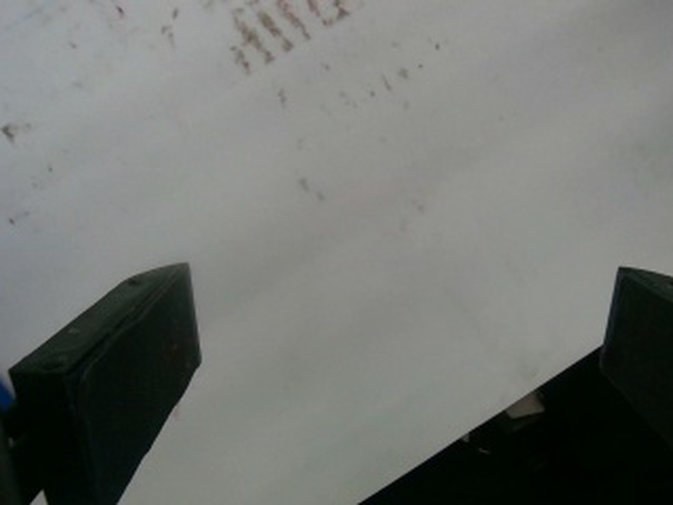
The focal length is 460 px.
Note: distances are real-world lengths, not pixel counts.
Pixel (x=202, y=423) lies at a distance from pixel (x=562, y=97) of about 28.5 cm.
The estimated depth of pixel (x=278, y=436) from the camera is 27.2 cm.
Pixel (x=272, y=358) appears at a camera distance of 26.8 cm.
